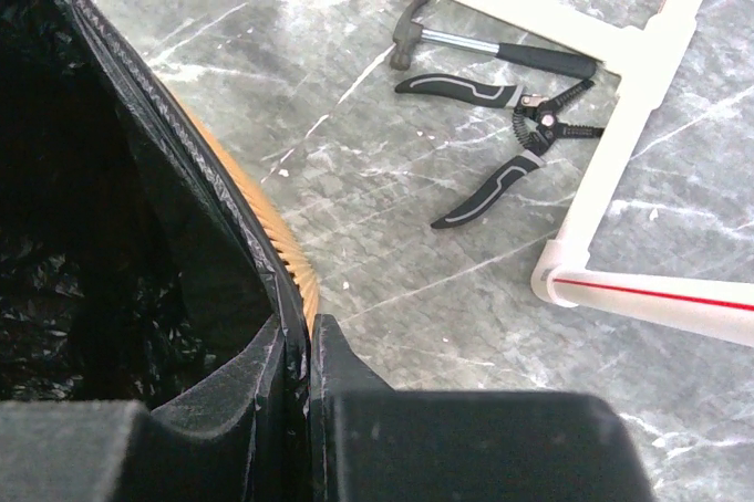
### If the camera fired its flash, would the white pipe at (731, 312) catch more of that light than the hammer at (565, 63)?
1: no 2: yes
2

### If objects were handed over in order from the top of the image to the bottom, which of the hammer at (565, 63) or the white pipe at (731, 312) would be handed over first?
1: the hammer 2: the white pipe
1

